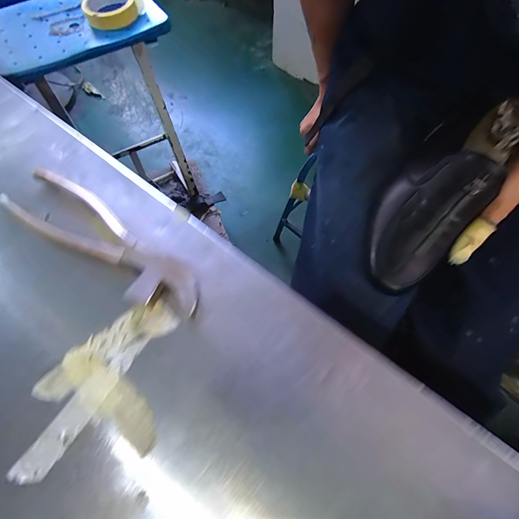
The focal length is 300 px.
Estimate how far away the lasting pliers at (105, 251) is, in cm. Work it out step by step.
Edges: (35, 176), (200, 299)
Actual span parallel to the image plane ≈ 16.4 cm
Span in pixels = √((200 − 35)² + (299 − 176)²) = 206 px
Distance from the camera = focal length × actual span ÷ span in pixels = 300 × 16.4 ÷ 206 = 23.9 cm
